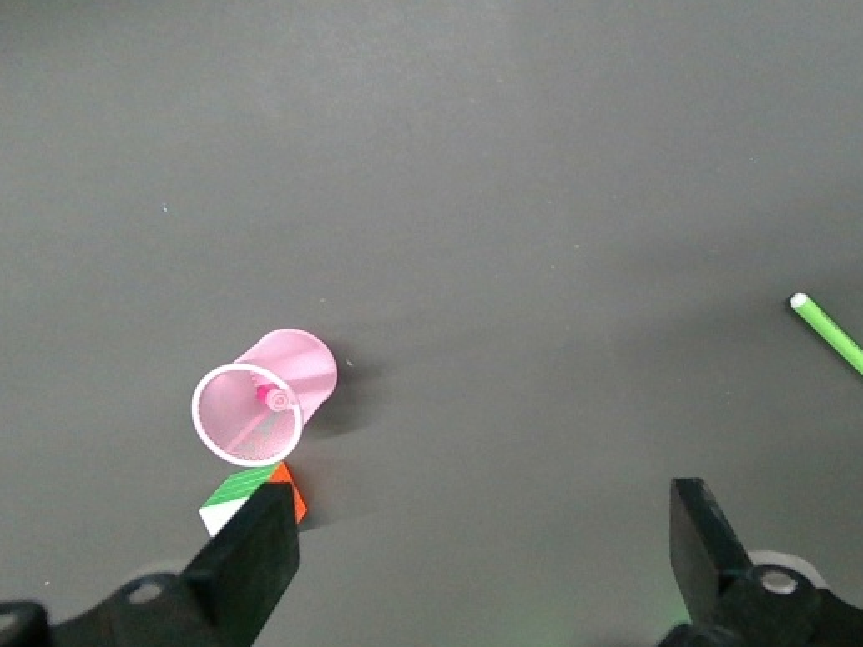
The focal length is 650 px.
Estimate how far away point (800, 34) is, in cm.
50.3
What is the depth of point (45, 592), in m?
0.686
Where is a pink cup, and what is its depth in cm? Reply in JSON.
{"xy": [251, 404], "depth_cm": 56.4}
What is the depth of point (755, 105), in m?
0.519
